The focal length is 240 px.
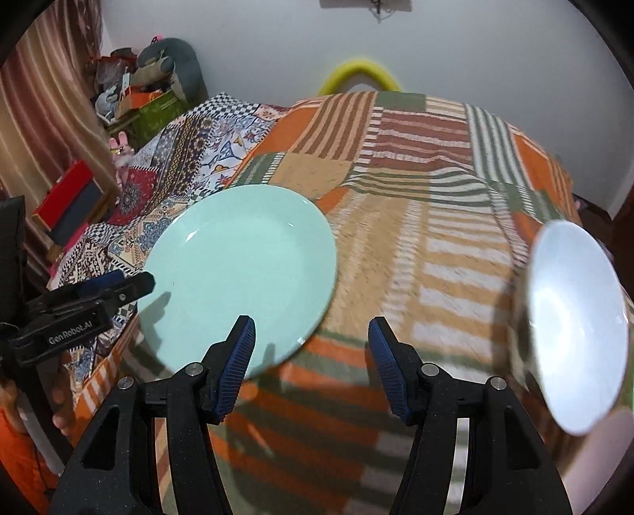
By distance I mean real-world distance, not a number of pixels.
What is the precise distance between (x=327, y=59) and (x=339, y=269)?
48.67 inches

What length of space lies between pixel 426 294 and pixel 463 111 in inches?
18.13

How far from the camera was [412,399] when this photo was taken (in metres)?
0.065

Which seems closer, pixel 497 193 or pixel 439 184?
pixel 497 193

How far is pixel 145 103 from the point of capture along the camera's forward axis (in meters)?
0.846

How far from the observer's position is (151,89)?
0.943 metres

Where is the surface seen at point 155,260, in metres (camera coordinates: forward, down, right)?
(0.208, -0.003, -0.152)

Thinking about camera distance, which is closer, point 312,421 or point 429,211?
point 312,421

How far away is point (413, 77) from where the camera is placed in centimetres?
85.2

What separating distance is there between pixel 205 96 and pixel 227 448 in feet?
5.433

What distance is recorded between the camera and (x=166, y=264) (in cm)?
21.0

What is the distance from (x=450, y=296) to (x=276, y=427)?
144mm

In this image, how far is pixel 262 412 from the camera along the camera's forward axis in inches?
5.41

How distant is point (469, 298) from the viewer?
0.466 ft

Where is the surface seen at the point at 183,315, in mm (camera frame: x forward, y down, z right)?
(187, 45, -109)

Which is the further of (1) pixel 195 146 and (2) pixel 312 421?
(1) pixel 195 146

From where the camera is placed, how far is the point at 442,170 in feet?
0.990

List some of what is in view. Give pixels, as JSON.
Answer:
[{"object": "white bowl", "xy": [574, 316]}]
